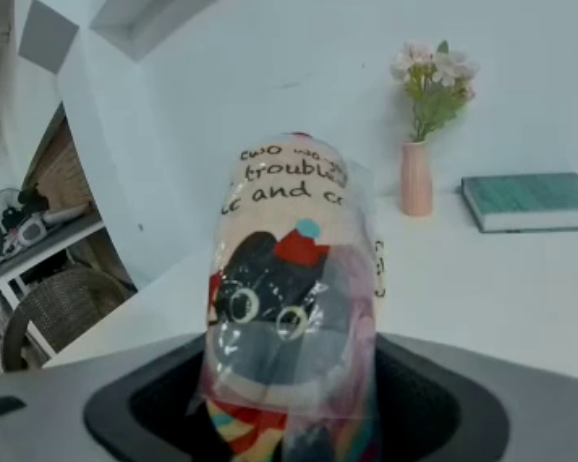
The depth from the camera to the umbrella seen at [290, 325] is 7.2 cm.
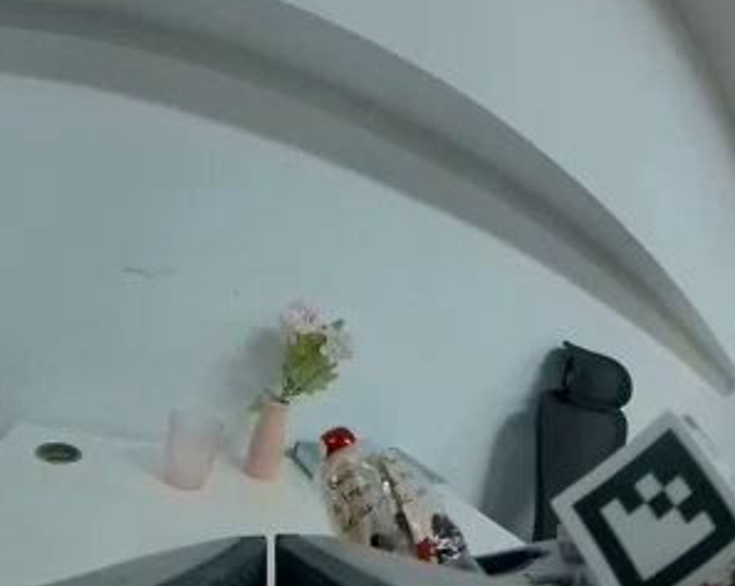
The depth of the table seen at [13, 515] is 22.2 cm.
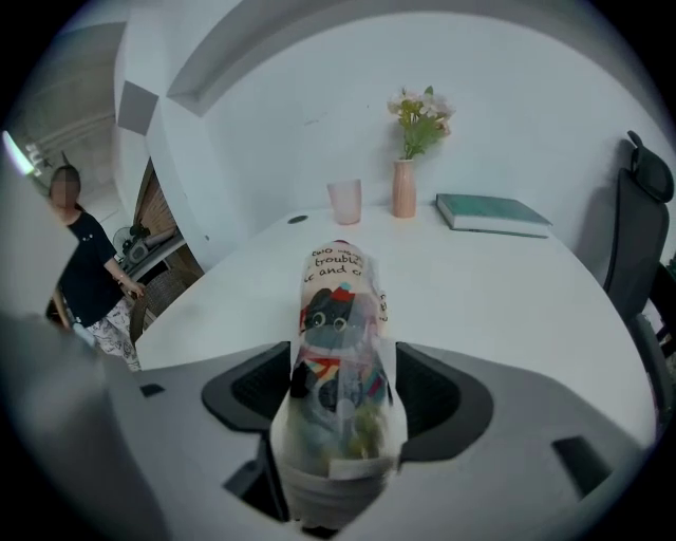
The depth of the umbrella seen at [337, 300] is 10.2 cm.
